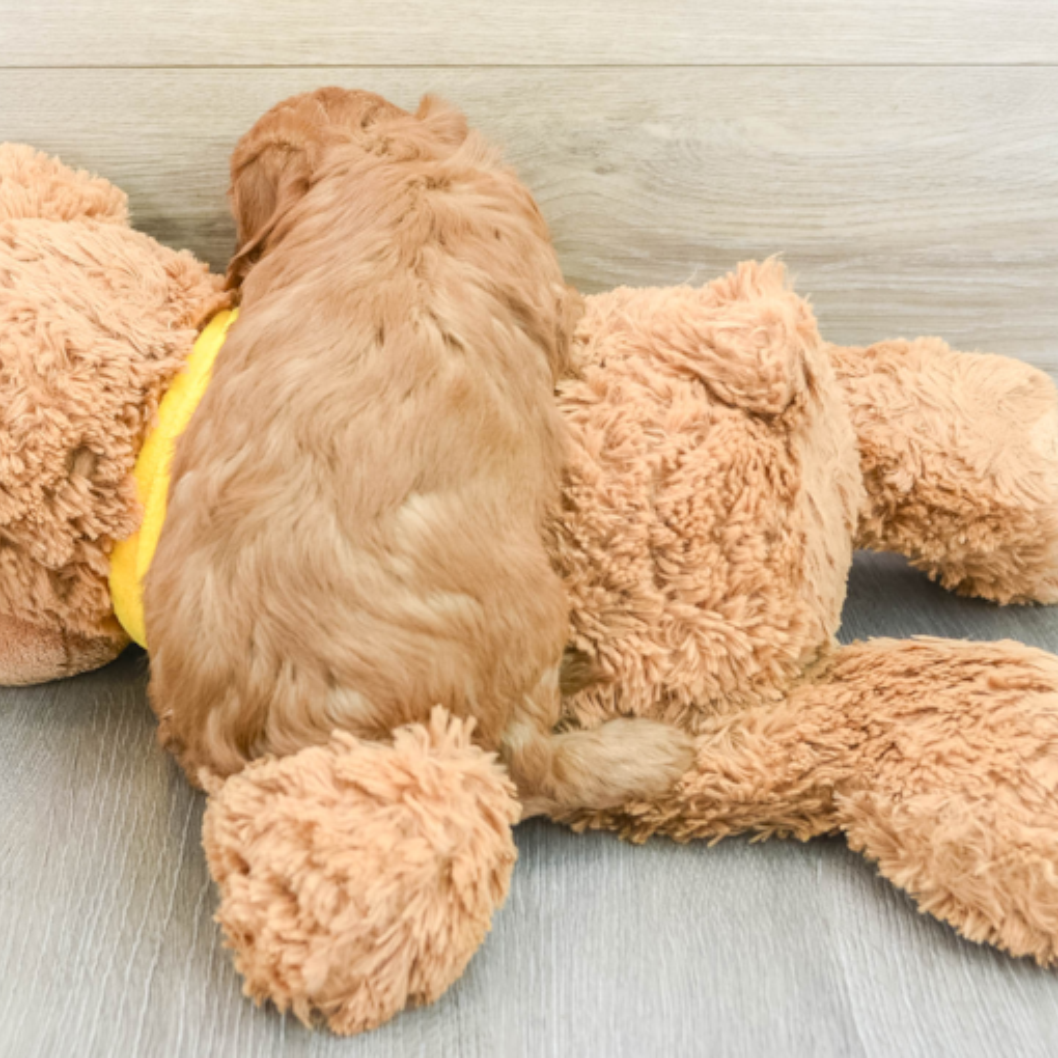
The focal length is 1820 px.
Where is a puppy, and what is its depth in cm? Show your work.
Position in the image: (382, 467)
Edges: (364, 94), (388, 729)
Size in the image = sqrt((388 - 364)^2 + (729 - 94)^2) = 635 px
Real size ≈ 23.6 cm
Distance from the camera = focal length * real size / size in the image = 1820 * 23.6 / 635 = 67.6 cm
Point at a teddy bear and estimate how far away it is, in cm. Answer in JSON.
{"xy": [646, 550], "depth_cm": 70.9}
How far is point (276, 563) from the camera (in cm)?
66.0
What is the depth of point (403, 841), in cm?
62.7
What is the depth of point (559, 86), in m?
0.817
